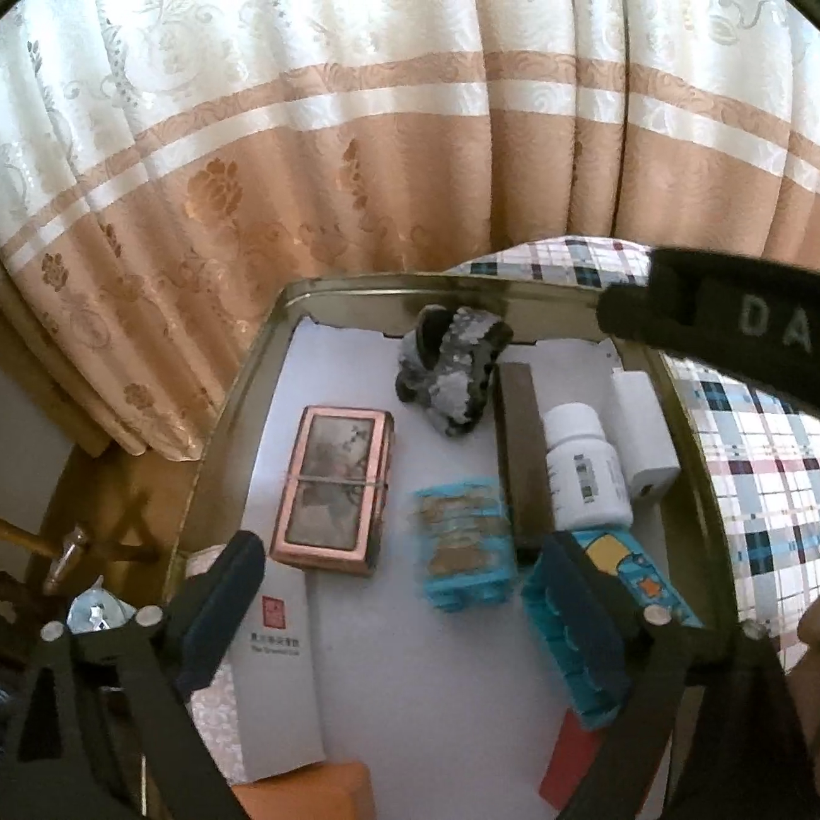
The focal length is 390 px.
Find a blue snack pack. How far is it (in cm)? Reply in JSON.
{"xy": [464, 543], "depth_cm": 12.3}
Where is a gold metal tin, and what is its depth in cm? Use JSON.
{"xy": [237, 404], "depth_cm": 15.9}
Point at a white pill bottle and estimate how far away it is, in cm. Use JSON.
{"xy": [584, 467], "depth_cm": 13.5}
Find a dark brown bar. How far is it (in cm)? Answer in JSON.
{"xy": [521, 442], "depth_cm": 15.4}
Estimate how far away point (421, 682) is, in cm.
12.3
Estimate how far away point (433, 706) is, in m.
0.117
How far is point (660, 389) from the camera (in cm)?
15.3
